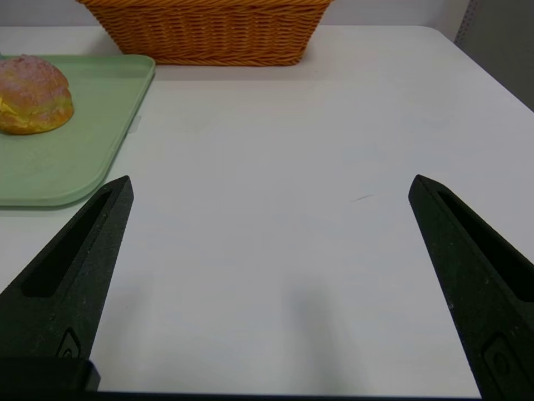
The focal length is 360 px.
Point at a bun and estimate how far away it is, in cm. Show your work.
Location: (26, 94)
Opposite edges: (19, 55), (30, 134)
Apparent span = √((30 − 19)² + (134 − 55)²) = 80 px
True span ≈ 6.7 cm
Distance from the camera = focal length × true span / apparent span = 360 × 6.7 / 80 = 30.1 cm
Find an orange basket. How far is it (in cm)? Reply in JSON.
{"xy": [208, 34], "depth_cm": 41.5}
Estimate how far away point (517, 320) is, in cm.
6.9
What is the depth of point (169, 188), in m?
0.277
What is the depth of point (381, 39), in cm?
52.0
